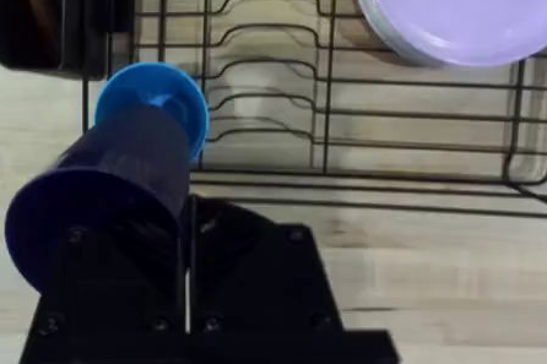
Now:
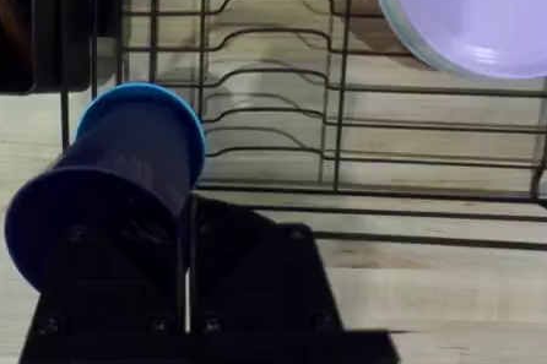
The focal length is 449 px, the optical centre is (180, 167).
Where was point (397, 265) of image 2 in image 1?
[384, 244]
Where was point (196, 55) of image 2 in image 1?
[199, 51]
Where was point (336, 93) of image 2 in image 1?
[324, 85]
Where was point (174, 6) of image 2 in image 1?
[181, 8]
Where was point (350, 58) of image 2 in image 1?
[335, 53]
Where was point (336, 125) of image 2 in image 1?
[324, 114]
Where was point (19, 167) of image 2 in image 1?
[37, 153]
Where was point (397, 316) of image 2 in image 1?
[384, 295]
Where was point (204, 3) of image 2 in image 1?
[206, 4]
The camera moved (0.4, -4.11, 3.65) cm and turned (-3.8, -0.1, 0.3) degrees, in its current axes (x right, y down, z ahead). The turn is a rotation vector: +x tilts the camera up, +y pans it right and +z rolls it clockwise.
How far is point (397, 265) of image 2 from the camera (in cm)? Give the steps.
In image 1: (384, 244)
Lens distortion: small
With the camera's turn undone = (384, 244) rotated by (3.8, 0.1, -0.3) degrees = (383, 213)
Disparity in y = 213 - 265 = -52 px
Pixels from centre = 213 - 167 = 46 px
Depth = (focal length · move down - pixels from centre · move ahead) / disparity = (449 · (-4.11) - 46 · 3.65) / (-52) = (-1845.39 - 167.9) / (-52) = -2013.29 / (-52) = 38.7 cm
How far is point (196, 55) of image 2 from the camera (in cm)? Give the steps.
In image 1: (199, 51)
Lens distortion: small
With the camera's turn undone = (199, 51) rotated by (3.8, 0.1, -0.3) degrees = (199, 19)
Disparity in y = 19 - 55 = -36 px
Pixels from centre = 19 - 167 = -148 px
Depth = (focal length · move down - pixels from centre · move ahead) / disparity = (449 · (-4.11) - (-148) · 3.65) / (-36) = (-1845.39 - (-540.2)) / (-36) = -1305.19 / (-36) = 36.3 cm
